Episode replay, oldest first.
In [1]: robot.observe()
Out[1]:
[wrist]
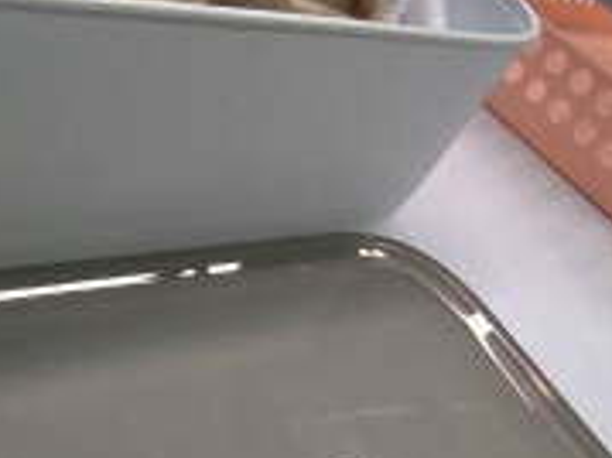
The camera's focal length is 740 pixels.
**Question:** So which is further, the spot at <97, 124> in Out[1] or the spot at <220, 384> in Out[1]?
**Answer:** The spot at <220, 384> in Out[1]

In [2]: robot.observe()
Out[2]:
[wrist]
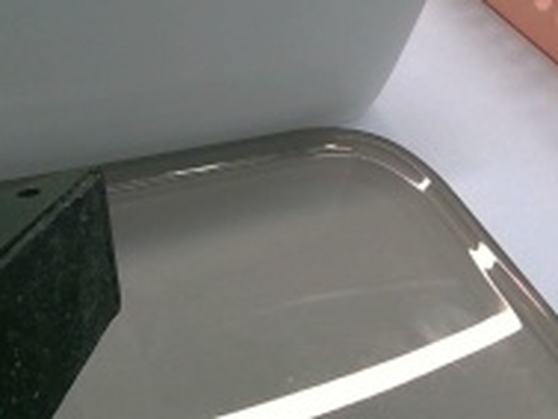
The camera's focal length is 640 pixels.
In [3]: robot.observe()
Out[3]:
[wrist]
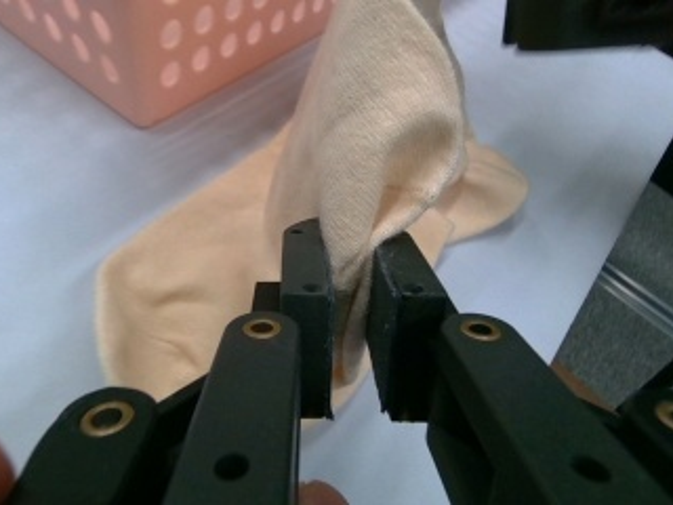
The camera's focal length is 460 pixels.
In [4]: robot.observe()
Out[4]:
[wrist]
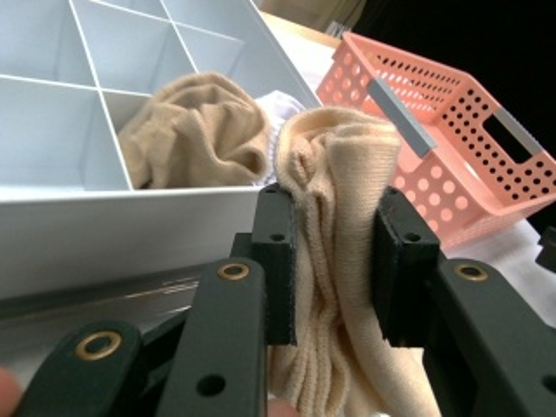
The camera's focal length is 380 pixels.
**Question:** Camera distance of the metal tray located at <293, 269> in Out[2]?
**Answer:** 17 centimetres

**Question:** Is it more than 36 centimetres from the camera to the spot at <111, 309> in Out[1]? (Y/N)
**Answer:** N

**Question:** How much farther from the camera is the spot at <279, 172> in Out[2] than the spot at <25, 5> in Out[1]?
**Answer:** 8 centimetres

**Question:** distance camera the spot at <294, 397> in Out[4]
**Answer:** 10 centimetres

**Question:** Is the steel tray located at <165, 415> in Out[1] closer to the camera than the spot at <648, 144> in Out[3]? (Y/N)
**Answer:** Y

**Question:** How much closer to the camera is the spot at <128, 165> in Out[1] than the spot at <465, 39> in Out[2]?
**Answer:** 13 centimetres

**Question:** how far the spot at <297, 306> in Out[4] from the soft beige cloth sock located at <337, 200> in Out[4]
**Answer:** 3 centimetres

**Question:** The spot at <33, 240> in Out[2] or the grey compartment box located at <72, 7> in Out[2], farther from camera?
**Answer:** The grey compartment box located at <72, 7> in Out[2]

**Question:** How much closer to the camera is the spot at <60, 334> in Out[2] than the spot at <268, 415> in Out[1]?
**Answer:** 9 centimetres

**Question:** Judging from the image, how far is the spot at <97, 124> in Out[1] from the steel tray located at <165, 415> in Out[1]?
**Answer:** 6 centimetres

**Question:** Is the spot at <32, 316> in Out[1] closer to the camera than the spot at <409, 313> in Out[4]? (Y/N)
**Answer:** N

